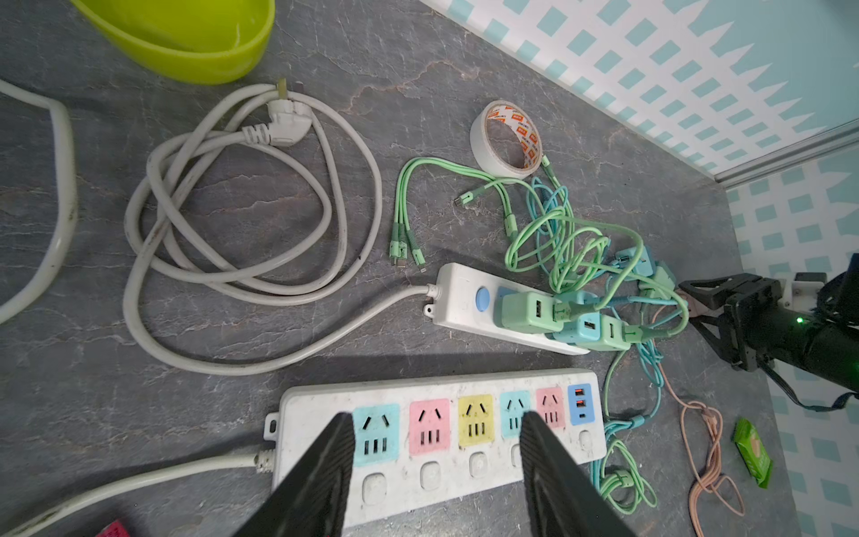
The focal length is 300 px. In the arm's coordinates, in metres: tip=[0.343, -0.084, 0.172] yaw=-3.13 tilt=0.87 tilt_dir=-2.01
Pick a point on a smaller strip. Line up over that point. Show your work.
Smaller strip: at (465, 297)
Spot straight below the gripper: (347, 391)
Error right in the image ≈ 0.096 m
Error up in the image ≈ 0.068 m
Image right, in the arm's axes = (cos(yaw), sin(yaw)) = (cos(-3.13), sin(-3.13)) = (-1.000, -0.012)
Image up, in the arm's axes = (-sin(yaw), cos(yaw)) = (0.012, -1.000)
Move = error right · image right + error up · image up = 0.096 · (-1.000, -0.012) + 0.068 · (0.012, -1.000) = (-0.095, -0.069) m
Goal = tip + move = (0.343, -0.084) + (-0.095, -0.069) = (0.248, -0.153) m
Distance to move = √((-0.095)² + (-0.069)²) = 0.117 m
Lined up already (within 0.02 m)? 0.117 ≥ 0.02, so no
